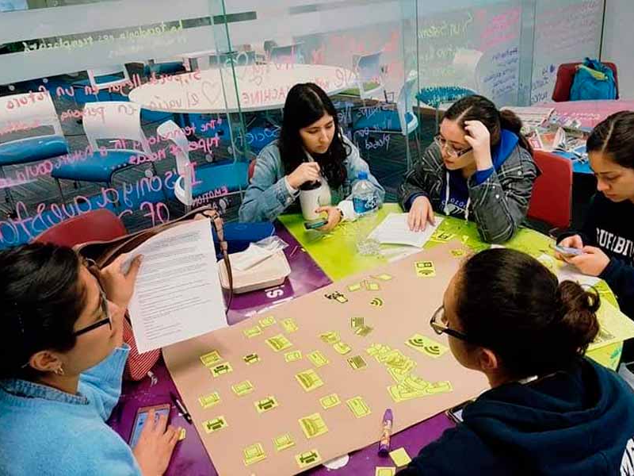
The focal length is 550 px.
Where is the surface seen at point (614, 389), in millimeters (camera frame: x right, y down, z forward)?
(480, 243, 881)

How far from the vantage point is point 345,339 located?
134 centimetres

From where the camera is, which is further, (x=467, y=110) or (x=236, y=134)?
(x=236, y=134)

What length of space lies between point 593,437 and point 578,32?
5186 millimetres

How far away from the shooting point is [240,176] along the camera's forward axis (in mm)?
3230

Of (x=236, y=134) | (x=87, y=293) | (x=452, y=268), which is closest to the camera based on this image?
(x=87, y=293)

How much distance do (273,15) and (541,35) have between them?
8.94ft

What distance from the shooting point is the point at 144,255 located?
1.20m

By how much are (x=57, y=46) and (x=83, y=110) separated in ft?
1.05

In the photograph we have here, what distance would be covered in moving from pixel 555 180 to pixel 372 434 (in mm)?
1581

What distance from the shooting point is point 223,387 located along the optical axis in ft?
4.06

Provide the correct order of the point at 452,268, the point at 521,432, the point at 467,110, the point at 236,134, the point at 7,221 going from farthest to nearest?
the point at 236,134 > the point at 7,221 > the point at 467,110 > the point at 452,268 > the point at 521,432

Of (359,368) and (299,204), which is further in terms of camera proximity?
(299,204)

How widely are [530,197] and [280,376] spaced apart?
128 cm

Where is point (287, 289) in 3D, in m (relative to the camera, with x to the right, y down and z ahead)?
(-0.09, 0.15, 1.63)

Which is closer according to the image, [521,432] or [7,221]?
[521,432]

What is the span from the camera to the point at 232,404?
1.18 meters

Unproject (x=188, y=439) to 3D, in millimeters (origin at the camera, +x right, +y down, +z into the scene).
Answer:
(-262, 410, 1109)

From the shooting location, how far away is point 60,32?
2408mm

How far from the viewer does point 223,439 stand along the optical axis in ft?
3.58

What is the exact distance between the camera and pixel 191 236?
1.25 metres

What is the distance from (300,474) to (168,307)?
1.62 feet

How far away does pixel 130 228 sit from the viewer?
109 inches
